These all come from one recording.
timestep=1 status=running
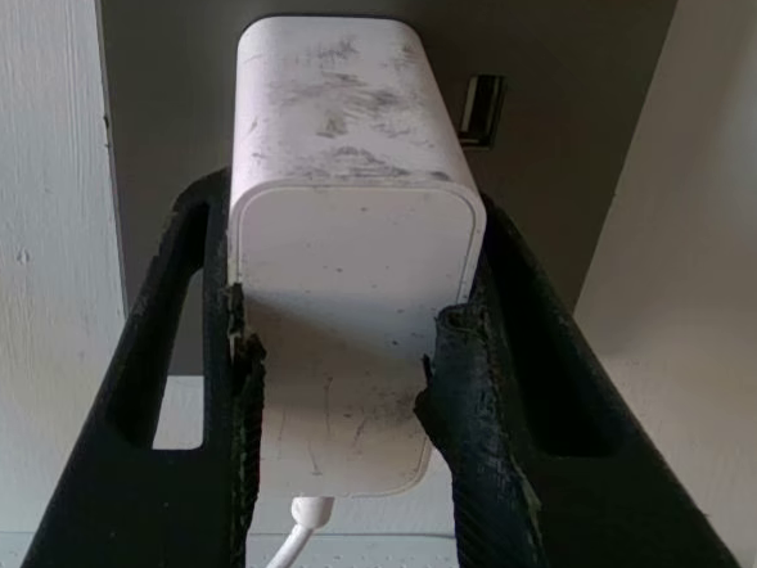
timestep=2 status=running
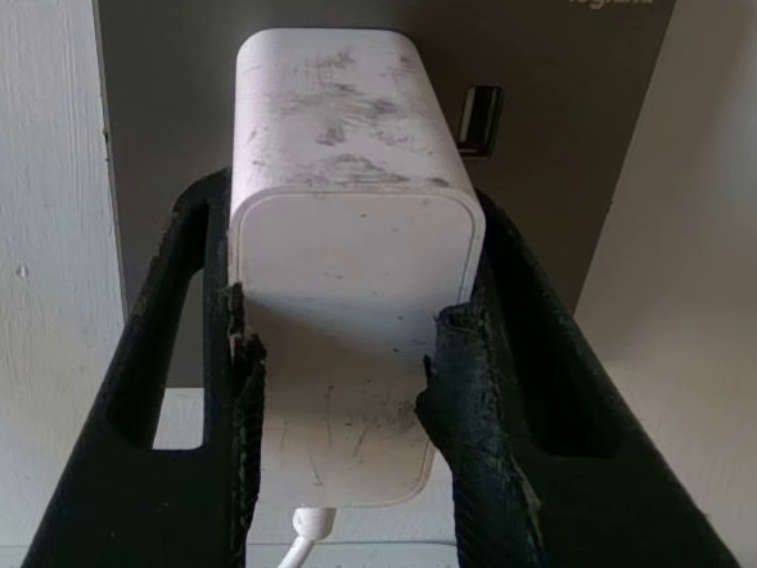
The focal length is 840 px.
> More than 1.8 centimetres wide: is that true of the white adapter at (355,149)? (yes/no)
yes
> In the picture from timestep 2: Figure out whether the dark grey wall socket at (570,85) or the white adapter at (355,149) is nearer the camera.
the white adapter
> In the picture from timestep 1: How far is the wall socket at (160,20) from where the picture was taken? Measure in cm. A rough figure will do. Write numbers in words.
thirteen centimetres
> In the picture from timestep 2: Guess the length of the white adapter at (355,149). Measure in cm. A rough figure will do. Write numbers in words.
seven centimetres
